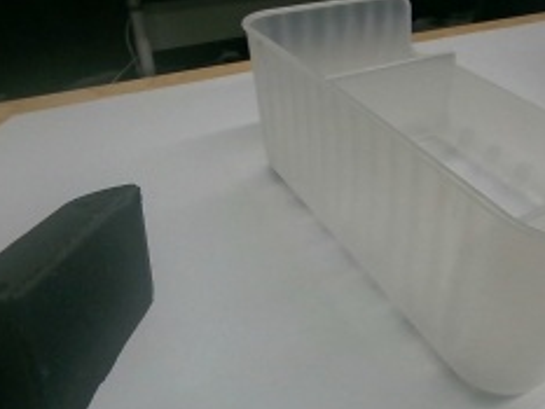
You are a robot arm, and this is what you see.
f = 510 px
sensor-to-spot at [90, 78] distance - 220.1 centimeters
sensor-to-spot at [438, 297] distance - 18.8 centimeters
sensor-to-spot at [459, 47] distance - 51.3 centimeters
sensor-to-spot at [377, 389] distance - 19.9 centimeters
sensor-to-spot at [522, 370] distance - 17.2 centimeters
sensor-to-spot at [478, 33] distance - 54.8 centimeters
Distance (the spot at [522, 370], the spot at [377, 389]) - 5.7 centimeters
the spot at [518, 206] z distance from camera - 28.6 centimeters
